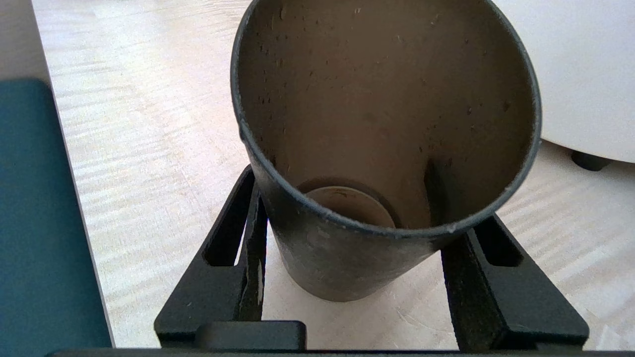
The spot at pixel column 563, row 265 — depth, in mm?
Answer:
approximately 177 mm
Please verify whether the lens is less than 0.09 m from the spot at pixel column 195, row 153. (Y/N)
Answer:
N
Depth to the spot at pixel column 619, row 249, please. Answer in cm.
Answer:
approximately 18.7 cm
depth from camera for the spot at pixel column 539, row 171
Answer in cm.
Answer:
approximately 23.0 cm
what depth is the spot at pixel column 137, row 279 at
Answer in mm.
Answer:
approximately 158 mm
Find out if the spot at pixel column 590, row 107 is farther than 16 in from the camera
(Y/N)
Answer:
N
